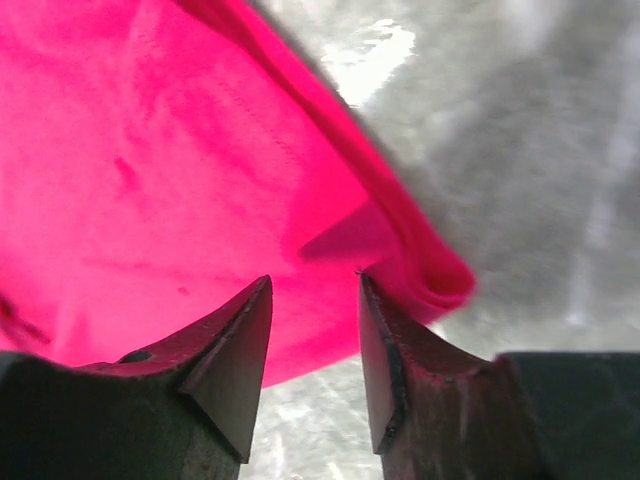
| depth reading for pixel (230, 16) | 12.0 cm |
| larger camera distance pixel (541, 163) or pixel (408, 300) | pixel (408, 300) |
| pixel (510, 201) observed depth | 11.1 cm |
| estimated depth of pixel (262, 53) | 12.2 cm |
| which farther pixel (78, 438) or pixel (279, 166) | pixel (279, 166) |
